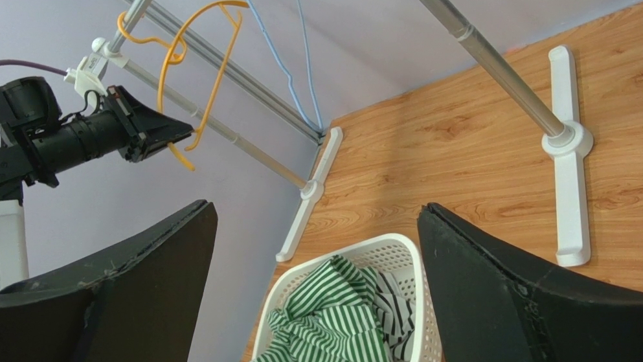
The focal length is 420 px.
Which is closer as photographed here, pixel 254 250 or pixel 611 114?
pixel 611 114

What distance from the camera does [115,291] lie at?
0.262 ft

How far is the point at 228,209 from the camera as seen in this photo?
1042 millimetres

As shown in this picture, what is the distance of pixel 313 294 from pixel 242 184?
1.655 ft

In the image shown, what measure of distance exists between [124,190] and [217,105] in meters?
0.314

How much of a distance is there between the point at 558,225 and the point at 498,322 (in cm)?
51.9

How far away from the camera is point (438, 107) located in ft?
2.823

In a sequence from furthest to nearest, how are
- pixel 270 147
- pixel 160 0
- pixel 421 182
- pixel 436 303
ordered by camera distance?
pixel 270 147, pixel 160 0, pixel 421 182, pixel 436 303

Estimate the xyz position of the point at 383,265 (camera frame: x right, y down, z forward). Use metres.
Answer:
(0.103, 0.139, 0.704)

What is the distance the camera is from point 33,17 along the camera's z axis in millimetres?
818

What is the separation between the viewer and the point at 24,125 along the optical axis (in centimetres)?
49.2

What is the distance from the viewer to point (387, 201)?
834 mm

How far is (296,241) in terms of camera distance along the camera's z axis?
39.02 inches

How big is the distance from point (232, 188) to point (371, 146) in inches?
14.32

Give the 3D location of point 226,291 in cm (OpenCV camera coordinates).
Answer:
(-22.8, 26.2, 100.6)

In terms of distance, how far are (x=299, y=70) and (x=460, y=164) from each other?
19.40 inches

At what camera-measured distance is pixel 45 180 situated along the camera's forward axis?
0.512 meters

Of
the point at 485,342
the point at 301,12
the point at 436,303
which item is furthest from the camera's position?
the point at 301,12

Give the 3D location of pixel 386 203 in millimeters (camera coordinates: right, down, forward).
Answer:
(129, 42, 829)

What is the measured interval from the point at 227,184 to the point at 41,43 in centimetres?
49.8

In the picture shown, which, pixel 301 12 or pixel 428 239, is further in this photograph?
pixel 301 12

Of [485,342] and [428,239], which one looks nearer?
[485,342]

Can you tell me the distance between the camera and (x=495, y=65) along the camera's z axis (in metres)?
0.489
